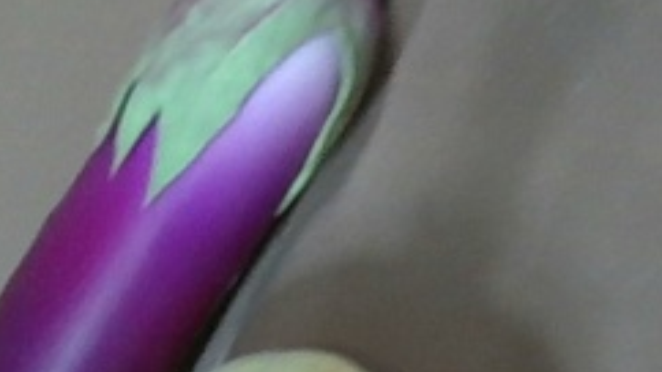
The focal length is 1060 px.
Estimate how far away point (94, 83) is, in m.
0.226
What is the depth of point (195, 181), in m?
0.187
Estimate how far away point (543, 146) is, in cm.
21.2
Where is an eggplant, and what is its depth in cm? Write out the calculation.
Position in the image: (242, 97)
Endpoints: (37, 241), (207, 336)
Size in pixels = √((207 − 37)² + (336 − 241)²) = 195 px
True size ≈ 3.6 cm
Depth = focal length × true size / size in pixels = 1060 × 3.6 / 195 = 19.6 cm
